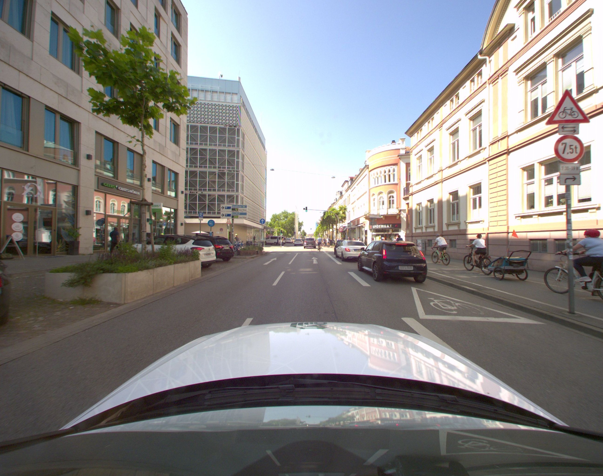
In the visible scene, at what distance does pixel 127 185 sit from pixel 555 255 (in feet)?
81.7

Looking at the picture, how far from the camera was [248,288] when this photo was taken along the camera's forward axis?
23.0 feet

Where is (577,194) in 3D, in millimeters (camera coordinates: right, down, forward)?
(10592, -1630, 8790)

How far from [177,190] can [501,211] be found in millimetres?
26014

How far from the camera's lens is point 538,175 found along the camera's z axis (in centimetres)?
1008

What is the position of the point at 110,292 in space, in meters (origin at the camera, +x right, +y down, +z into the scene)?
(-4.74, 1.33, 5.47)

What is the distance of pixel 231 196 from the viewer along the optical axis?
42001 mm

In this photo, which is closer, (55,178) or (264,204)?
(55,178)

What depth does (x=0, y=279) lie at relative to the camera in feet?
12.2

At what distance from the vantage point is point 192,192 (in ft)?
134

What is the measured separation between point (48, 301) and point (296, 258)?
12965 millimetres

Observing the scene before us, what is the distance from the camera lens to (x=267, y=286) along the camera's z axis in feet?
23.6

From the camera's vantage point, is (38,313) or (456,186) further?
(456,186)

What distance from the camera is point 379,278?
805 centimetres

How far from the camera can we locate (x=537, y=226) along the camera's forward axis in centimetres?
1003

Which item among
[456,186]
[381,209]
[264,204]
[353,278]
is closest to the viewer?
[353,278]

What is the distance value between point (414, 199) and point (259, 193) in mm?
43929

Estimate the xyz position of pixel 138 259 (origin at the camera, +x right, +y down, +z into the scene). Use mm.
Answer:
(-4765, 645, 6440)

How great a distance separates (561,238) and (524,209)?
2.11m

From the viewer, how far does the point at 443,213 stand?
56.0 feet

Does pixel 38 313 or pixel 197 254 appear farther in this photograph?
pixel 197 254

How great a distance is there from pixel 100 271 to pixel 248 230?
4729cm

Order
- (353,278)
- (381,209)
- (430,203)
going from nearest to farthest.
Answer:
1. (353,278)
2. (430,203)
3. (381,209)
